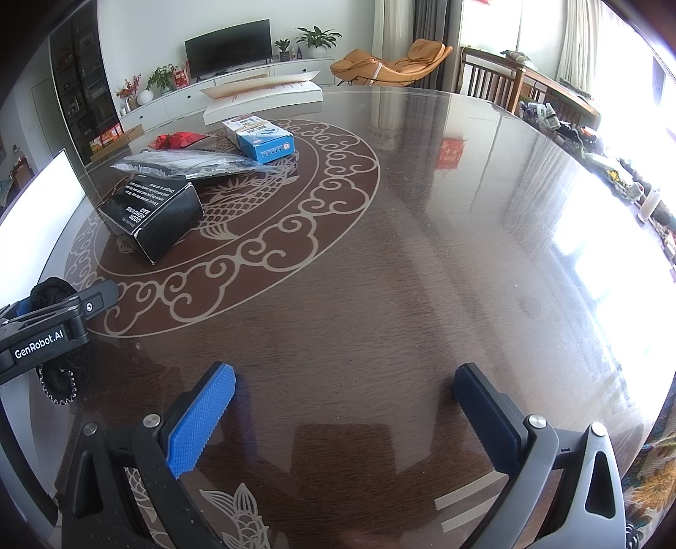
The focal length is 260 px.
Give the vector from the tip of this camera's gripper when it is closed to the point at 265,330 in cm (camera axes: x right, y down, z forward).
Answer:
(-4.1, -1.5, 0.0)

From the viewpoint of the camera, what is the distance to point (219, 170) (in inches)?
6.74

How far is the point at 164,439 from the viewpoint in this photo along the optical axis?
0.056 metres

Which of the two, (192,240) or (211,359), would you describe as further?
(192,240)

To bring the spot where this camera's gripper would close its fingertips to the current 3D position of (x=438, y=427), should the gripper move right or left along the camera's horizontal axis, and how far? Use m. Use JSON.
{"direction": "right", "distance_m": 0.043}

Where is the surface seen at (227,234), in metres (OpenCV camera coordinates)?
(-0.082, -0.040, 0.171)

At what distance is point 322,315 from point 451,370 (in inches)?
2.85

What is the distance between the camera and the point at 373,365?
12.0 centimetres

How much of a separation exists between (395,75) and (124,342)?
214.4 centimetres

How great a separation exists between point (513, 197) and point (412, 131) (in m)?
0.158

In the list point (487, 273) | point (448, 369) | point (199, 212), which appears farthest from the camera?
point (199, 212)

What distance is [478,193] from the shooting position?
204mm

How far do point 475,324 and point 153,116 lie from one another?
130.79 inches

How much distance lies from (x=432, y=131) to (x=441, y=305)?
277 mm

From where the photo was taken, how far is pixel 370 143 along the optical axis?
0.254 meters

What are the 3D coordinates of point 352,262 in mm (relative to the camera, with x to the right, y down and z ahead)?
(6, -17, 155)

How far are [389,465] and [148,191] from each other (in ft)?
0.793

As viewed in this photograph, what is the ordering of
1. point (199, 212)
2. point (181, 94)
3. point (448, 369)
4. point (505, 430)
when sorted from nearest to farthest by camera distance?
point (505, 430), point (448, 369), point (199, 212), point (181, 94)

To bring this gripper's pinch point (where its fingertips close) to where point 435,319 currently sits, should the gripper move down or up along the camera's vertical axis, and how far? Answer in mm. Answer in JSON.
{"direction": "up", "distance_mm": 21}

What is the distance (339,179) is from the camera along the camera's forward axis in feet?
0.680

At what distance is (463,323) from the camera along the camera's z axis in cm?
13.1

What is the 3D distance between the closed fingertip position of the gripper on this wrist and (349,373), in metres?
0.012

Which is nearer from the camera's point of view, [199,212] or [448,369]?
[448,369]

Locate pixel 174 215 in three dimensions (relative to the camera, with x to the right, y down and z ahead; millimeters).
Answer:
(-121, -54, 154)

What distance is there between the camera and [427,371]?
0.385 ft

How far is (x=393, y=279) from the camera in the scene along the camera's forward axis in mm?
148
